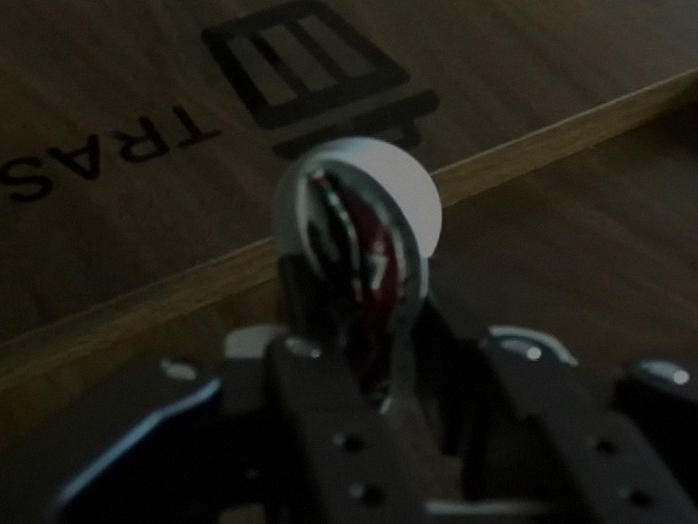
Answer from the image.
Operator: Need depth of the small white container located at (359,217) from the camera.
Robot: 14.9 centimetres
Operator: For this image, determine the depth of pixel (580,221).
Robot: 26.7 centimetres
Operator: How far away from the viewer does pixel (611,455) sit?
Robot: 10.2 centimetres
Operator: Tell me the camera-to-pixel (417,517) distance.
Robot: 8.8 centimetres
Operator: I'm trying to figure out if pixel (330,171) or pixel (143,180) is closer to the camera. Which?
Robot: pixel (330,171)
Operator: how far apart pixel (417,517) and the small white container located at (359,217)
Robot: 6.9 centimetres
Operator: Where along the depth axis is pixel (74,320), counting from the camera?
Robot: 20.5 centimetres
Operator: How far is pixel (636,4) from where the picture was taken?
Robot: 31.6 centimetres
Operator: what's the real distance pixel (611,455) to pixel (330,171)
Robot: 6.9 centimetres
